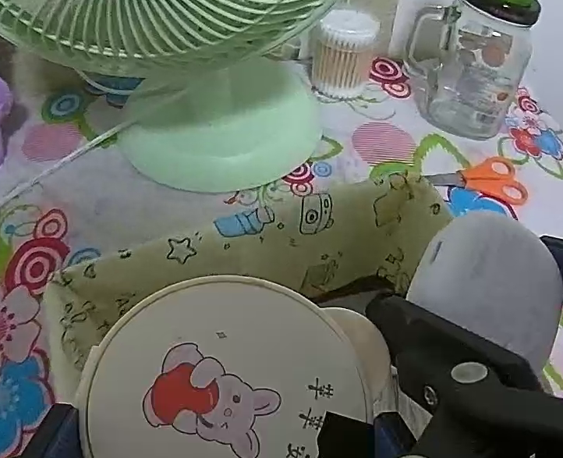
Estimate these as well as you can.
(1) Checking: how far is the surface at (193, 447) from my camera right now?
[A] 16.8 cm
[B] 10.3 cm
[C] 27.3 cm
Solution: B
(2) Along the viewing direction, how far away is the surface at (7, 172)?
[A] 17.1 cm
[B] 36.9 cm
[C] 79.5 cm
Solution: B
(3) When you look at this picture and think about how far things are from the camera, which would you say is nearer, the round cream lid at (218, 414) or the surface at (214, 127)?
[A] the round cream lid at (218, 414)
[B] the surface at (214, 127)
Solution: A
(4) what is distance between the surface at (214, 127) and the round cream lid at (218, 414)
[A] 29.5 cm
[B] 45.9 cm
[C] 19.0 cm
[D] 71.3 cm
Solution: A
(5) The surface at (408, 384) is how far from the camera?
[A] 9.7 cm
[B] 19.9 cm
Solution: A
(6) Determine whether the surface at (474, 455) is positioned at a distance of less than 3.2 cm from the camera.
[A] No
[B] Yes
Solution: A
